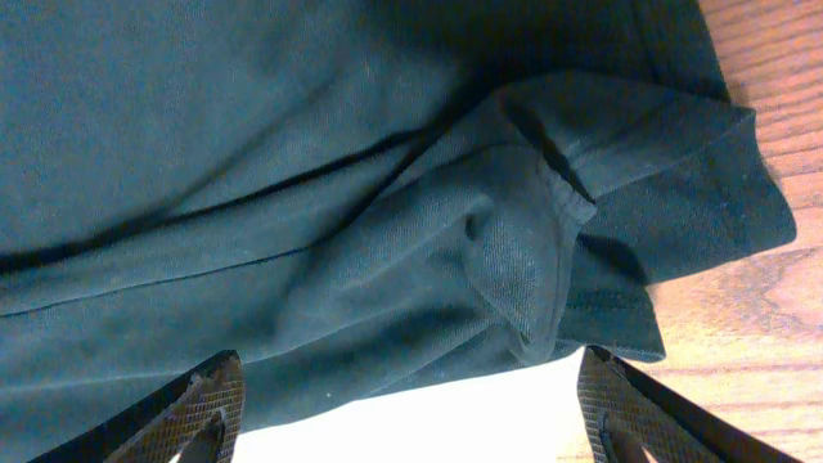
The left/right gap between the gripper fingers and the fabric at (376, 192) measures 0.5 inches to the left.
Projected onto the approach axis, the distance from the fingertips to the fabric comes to 3.4 inches.
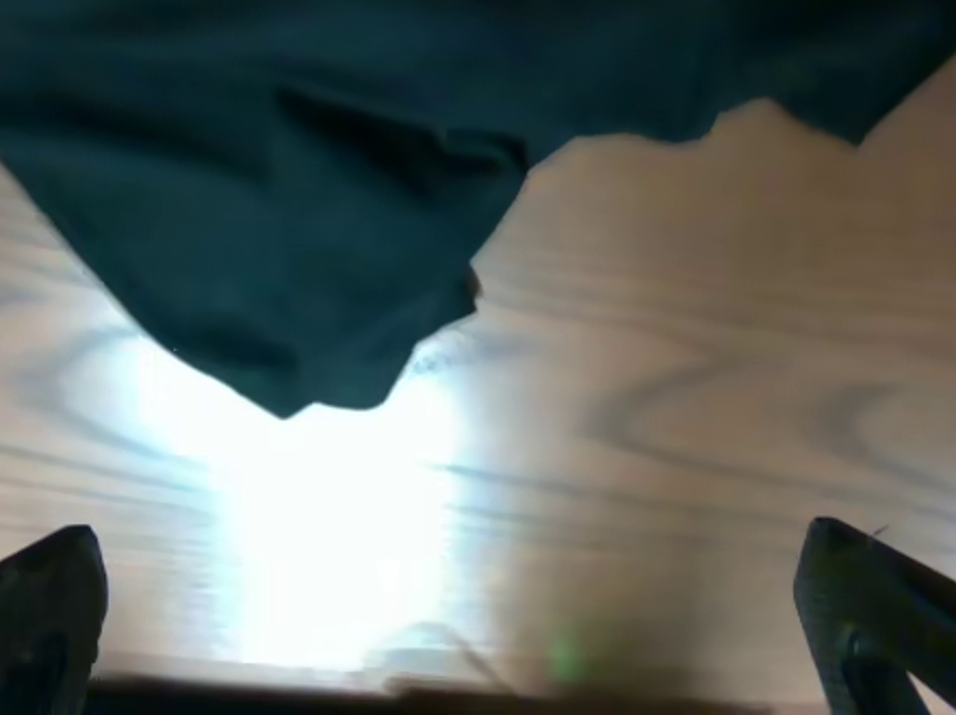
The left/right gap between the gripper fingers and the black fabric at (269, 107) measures 2.4 inches to the left.
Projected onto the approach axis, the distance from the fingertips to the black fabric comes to 6.9 inches.
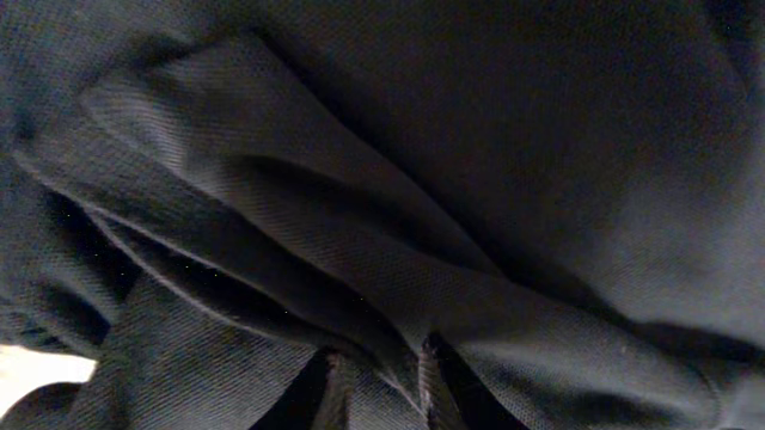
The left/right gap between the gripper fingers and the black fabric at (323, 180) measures 0.5 inches to the left.
